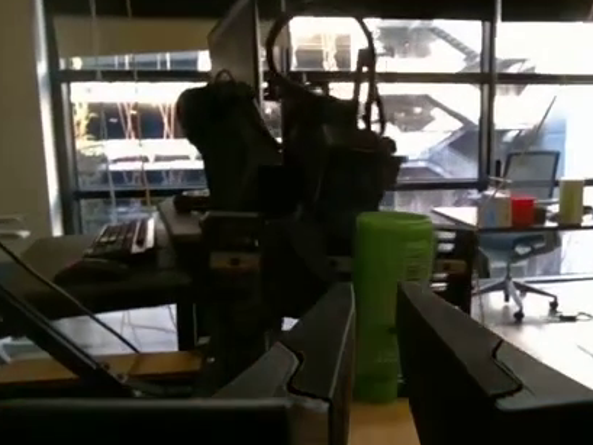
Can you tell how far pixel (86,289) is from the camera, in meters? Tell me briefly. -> The distance from the camera to pixel (86,289) is 0.870 m.
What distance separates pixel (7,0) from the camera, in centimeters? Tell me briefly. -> In camera coordinates, pixel (7,0) has a depth of 304.7 cm.
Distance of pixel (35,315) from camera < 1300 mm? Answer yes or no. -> Yes.
